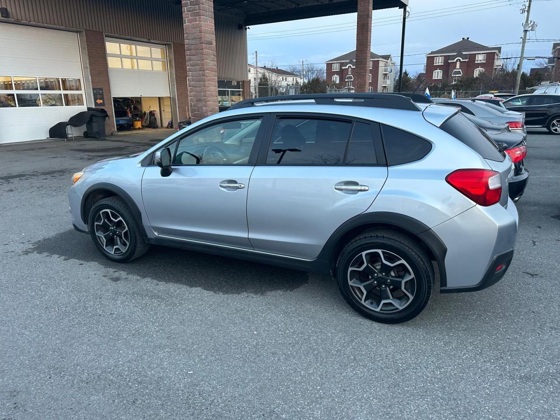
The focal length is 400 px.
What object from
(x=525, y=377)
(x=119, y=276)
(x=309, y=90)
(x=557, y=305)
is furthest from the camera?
(x=309, y=90)

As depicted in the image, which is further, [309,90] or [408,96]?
[309,90]

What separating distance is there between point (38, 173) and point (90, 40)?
1099cm

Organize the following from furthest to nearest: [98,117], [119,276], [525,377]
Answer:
[98,117], [119,276], [525,377]

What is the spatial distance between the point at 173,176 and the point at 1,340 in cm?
191

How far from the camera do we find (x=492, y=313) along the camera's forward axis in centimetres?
332

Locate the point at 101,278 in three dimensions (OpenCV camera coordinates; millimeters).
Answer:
(-1824, 696, 4047)

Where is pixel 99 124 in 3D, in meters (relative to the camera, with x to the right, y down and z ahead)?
(-8.43, -4.02, 18.48)

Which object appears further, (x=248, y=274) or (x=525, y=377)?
(x=248, y=274)

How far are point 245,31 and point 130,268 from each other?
969 inches

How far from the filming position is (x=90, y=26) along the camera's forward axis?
18.0 meters

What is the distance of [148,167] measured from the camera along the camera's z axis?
160 inches

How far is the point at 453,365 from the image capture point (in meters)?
2.68

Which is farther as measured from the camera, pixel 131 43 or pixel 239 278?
pixel 131 43

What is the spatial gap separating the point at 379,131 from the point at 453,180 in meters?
0.69

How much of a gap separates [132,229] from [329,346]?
2422mm

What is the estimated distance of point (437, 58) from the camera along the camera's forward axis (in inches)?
2926

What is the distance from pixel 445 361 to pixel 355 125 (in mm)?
1883

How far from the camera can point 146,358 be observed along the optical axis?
2.78 m

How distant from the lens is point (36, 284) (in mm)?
3916

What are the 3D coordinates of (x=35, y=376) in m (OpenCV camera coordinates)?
(-1.61, 1.09, 2.59)

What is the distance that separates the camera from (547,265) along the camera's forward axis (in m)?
4.22

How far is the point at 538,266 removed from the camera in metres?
4.19
